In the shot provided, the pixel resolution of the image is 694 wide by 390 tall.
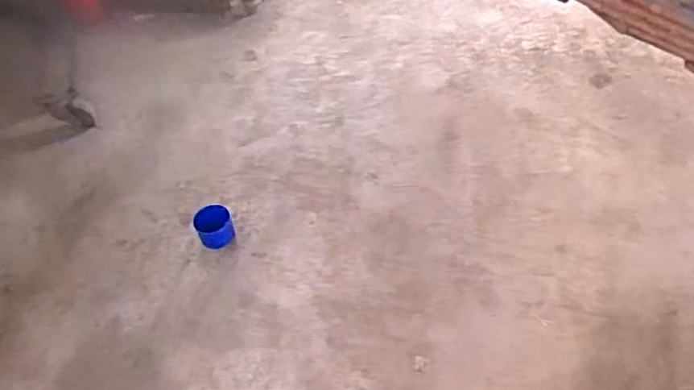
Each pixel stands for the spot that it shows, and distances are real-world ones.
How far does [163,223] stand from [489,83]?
2.542ft

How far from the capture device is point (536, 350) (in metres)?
0.871

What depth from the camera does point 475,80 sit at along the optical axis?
1334 millimetres

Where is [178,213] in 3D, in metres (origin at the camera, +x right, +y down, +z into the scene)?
(-0.311, 0.033, 1.074)

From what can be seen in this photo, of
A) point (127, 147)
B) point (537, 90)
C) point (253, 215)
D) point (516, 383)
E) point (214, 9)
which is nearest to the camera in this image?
point (516, 383)

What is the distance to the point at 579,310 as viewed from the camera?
2.979 ft

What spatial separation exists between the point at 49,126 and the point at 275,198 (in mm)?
526

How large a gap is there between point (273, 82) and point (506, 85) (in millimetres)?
539

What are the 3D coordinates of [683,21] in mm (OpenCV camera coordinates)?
(148, -76, 256)

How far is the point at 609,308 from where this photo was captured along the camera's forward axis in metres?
0.906

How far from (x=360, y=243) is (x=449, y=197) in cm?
19.0

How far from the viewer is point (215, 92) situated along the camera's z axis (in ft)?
4.469

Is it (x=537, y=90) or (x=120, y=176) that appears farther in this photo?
(x=537, y=90)

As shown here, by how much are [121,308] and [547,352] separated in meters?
0.673

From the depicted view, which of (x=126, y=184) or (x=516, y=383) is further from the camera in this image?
(x=126, y=184)

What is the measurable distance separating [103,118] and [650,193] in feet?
3.808

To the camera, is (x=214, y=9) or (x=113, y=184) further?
(x=214, y=9)

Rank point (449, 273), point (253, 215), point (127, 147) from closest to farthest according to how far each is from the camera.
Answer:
point (449, 273), point (253, 215), point (127, 147)

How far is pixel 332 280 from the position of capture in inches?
38.36

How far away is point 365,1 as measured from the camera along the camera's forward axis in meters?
1.674

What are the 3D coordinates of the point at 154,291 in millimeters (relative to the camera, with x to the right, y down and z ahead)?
(-314, 157, 952)

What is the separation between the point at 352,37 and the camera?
1.517 m

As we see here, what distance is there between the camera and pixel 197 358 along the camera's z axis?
2.891ft
